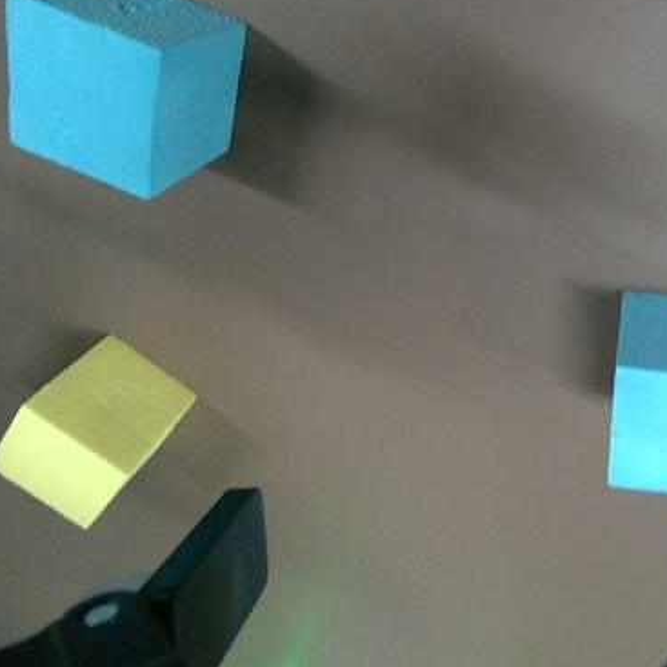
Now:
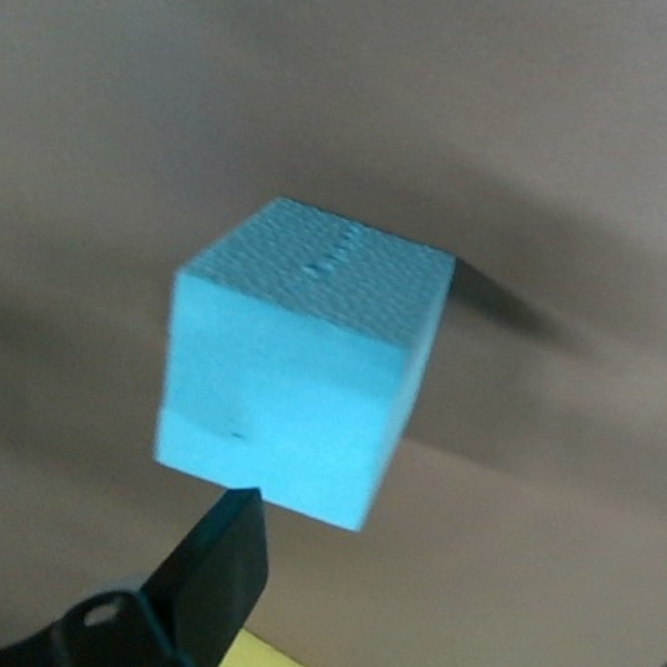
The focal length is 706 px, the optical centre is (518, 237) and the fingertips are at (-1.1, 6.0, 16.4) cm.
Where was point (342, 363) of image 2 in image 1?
[122, 61]
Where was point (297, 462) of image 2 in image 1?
[102, 141]
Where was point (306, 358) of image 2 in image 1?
[98, 57]
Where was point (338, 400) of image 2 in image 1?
[124, 90]
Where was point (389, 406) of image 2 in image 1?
[158, 94]
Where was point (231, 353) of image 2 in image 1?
[49, 53]
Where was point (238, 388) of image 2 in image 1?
[57, 81]
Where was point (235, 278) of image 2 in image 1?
out of view
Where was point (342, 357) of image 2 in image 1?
[122, 55]
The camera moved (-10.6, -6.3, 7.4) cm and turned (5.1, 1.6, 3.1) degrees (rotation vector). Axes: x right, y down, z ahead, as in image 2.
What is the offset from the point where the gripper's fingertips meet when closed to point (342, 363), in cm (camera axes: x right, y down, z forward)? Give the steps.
Same point in image 1: (122, 61)
Lens distortion: small
Without the rotation = (122, 61) rotated by (-5.1, -1.6, -3.1) degrees = (95, 146)
Disparity in x = 95 - 342 = -247 px
Pixels from centre = 95 - 518 = -423 px
Depth = (focal length * move right - pixels from centre * move ahead) / disparity = (706 * (-10.6) - (-423) * 7.4) / (-247) = (-7483.6 - (-3130.2)) / (-247) = -4353.4 / (-247) = 17.6 cm
Right of the camera = (x - centre x) * depth / focal length = (342 - 518) * 17.6 / 706 = -4.4 cm
Down from the camera = (y - centre y) * depth / focal length = (363 - 237) * 17.6 / 706 = 3.1 cm
From the fingertips = (right, down, depth) - fingertips = (-4.4, 3.1, 17.6) - (-1.1, 6.0, 16.4) = (-3.3, -2.9, 1.2) cm
Would closing now pinch that exact spot? no
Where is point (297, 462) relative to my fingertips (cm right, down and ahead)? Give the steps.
Same point in image 1: (102, 141)
Lens distortion: small
Without the rotation = (102, 141) rotated by (-5.1, -1.6, -3.1) degrees = (75, 227)
Disparity in y = 227 - 462 = -235 px
Pixels from centre = 227 - 237 = -10 px
Depth = (focal length * move down - pixels from centre * move ahead) / disparity = (706 * (-6.3) - (-10) * 7.4) / (-235) = (-4447.8 - (-74)) / (-235) = -4373.8 / (-235) = 18.6 cm
Right of the camera = (x - centre x) * depth / focal length = (297 - 518) * 18.6 / 706 = -5.8 cm
Down from the camera = (y - centre y) * depth / focal length = (462 - 237) * 18.6 / 706 = 5.9 cm
From the fingertips = (right, down, depth) - fingertips = (-5.8, 5.9, 18.6) - (-1.1, 6.0, 16.4) = (-4.7, -0.1, 2.2) cm
Would closing now pinch that exact spot? no
